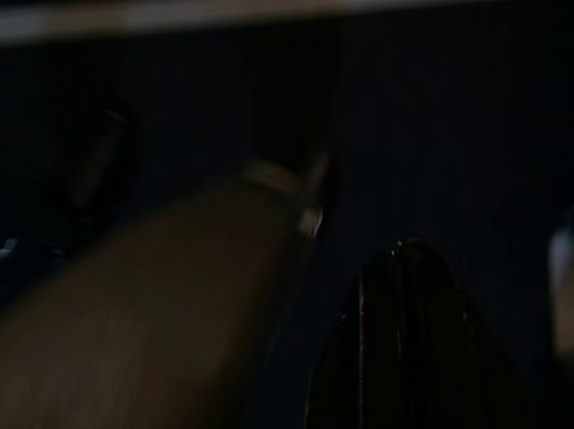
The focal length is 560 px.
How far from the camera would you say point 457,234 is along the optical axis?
60.2cm

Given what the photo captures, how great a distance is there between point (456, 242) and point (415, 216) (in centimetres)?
5.5

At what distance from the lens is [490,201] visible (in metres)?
0.595

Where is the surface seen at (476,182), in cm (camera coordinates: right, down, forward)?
(21.0, -3.5, 59.4)

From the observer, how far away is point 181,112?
2.005ft

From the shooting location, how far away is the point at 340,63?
59.2 cm

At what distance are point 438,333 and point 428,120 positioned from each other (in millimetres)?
547

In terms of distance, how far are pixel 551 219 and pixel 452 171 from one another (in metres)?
0.124

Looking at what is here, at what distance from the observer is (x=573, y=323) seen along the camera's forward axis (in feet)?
1.976

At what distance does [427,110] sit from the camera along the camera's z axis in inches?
23.26

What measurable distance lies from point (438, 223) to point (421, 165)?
67mm

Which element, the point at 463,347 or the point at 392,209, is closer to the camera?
the point at 463,347

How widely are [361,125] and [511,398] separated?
0.546 metres

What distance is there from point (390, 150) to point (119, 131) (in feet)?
0.963

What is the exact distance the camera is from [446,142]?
23.34 inches

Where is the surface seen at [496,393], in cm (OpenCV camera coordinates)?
(2.6, 2.3, 6.9)

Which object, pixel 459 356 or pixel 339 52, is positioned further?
pixel 339 52

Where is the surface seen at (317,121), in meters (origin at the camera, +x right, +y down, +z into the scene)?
(0.034, -0.102, 0.602)

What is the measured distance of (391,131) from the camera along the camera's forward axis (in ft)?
1.958

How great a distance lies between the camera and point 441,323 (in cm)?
7.7
